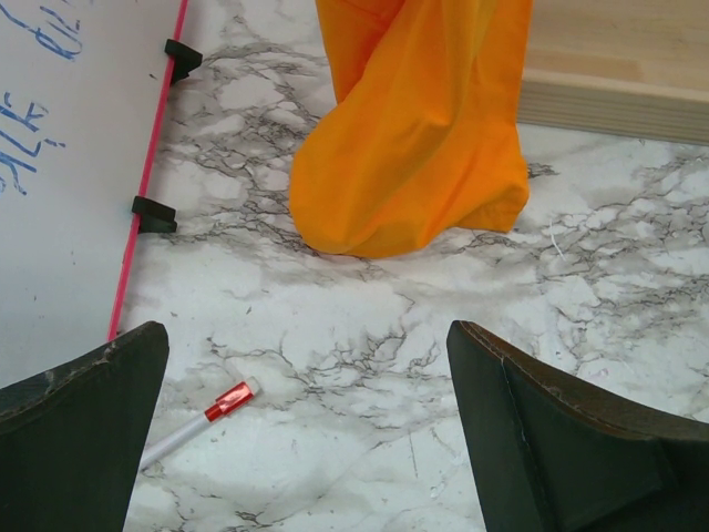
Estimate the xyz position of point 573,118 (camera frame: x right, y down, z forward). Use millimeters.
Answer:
(204, -138, 456)

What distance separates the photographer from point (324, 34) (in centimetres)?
31.4

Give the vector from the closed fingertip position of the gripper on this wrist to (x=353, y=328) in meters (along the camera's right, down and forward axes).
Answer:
(0.013, 0.027, 0.217)

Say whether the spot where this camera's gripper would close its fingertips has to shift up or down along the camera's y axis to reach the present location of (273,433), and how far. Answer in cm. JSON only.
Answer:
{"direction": "down", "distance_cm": 9.6}

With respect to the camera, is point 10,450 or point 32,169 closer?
point 10,450

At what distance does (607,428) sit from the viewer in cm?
7.0

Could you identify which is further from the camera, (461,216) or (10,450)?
(461,216)

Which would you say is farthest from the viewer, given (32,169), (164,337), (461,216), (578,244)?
(578,244)

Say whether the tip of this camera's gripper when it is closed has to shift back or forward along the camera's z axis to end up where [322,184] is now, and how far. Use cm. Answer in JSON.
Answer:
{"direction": "forward", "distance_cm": 17.2}

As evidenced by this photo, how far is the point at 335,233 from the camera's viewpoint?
1.051ft

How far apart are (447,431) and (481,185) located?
0.187 meters

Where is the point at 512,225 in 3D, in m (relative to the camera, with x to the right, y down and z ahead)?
(0.133, -0.034, 0.410)

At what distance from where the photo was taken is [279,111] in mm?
437

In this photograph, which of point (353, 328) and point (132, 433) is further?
point (353, 328)

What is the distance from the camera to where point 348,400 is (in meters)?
0.344

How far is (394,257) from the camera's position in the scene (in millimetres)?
393

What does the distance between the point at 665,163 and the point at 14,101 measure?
540mm

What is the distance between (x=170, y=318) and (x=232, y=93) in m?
0.218

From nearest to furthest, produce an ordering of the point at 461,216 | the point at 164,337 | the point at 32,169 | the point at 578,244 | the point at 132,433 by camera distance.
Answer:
the point at 132,433
the point at 164,337
the point at 32,169
the point at 461,216
the point at 578,244

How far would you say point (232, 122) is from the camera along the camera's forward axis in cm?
42.6

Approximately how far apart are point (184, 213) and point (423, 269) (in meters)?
0.200

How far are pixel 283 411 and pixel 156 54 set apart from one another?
305mm

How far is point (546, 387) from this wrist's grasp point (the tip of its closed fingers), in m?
0.075

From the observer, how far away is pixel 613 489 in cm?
6.6

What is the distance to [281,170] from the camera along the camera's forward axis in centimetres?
41.2

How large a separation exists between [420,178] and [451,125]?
0.399ft

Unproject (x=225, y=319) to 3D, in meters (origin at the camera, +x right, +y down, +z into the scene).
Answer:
(-0.097, 0.040, 0.355)
